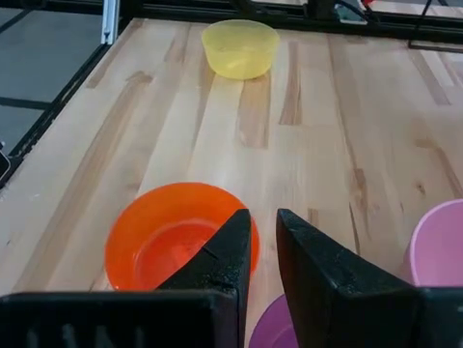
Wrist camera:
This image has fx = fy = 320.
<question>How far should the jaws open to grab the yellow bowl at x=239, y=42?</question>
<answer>10.7 centimetres, roughly.</answer>
